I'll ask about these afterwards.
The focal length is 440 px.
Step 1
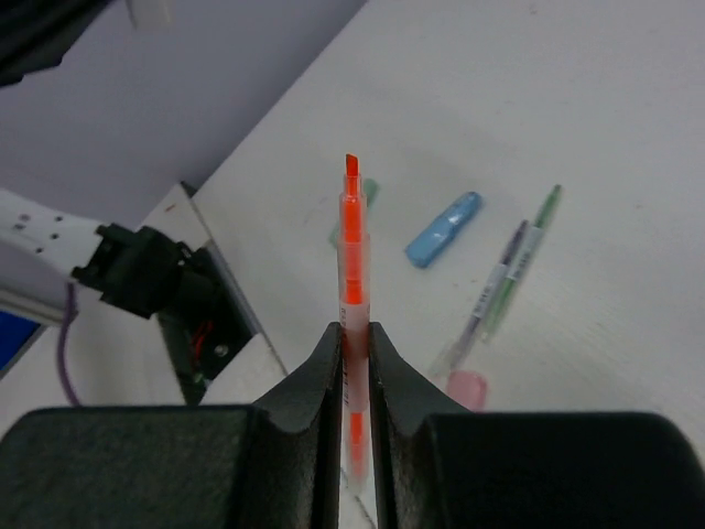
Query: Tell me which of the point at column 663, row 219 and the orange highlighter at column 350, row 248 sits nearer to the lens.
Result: The orange highlighter at column 350, row 248 is nearer the lens.
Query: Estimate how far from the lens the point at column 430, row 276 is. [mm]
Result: Depth: 391 millimeters.
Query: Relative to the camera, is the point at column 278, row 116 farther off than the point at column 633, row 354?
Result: Yep.
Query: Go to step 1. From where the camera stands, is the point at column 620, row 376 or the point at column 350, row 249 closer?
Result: That's the point at column 350, row 249.
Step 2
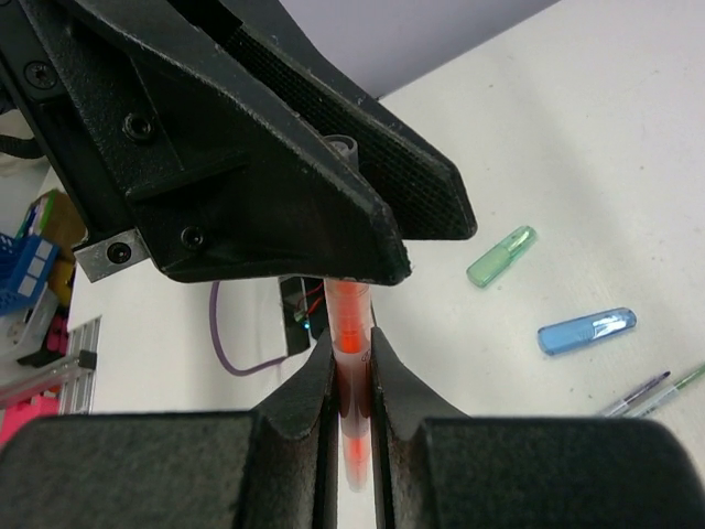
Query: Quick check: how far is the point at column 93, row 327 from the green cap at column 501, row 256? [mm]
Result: It comes to 702 millimeters.
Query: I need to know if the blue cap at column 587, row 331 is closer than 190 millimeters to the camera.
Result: Nope.
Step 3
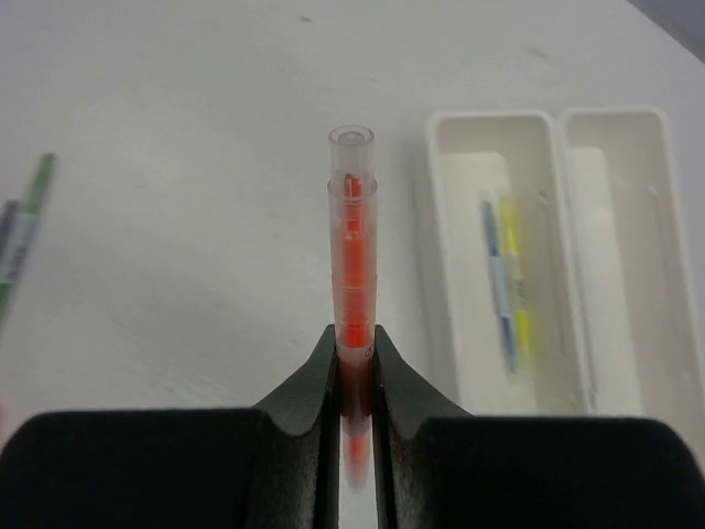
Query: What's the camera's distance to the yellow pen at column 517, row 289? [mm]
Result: The depth is 349 millimeters.
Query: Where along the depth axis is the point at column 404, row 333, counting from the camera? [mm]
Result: Depth: 338 millimeters.
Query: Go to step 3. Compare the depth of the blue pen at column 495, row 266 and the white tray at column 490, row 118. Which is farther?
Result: The blue pen, it's more distant.
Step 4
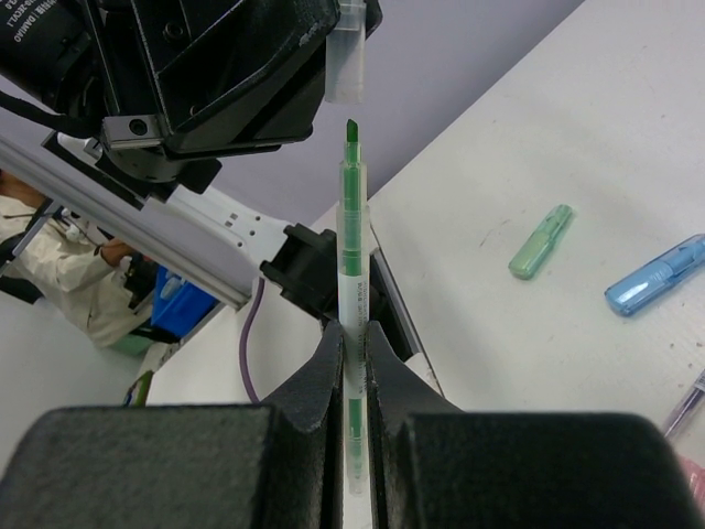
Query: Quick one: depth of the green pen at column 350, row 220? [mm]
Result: Approximately 120 millimeters.
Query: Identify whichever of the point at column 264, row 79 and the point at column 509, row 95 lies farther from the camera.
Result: Farther: the point at column 509, row 95
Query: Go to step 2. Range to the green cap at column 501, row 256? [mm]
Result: Its depth is about 464 millimeters.
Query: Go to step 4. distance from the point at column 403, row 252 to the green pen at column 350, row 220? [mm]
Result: Approximately 461 millimeters.
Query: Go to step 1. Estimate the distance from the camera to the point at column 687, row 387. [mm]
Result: The point at column 687, row 387 sits about 257 millimeters away.
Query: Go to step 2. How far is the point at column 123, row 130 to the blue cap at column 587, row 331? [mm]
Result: About 409 millimeters.
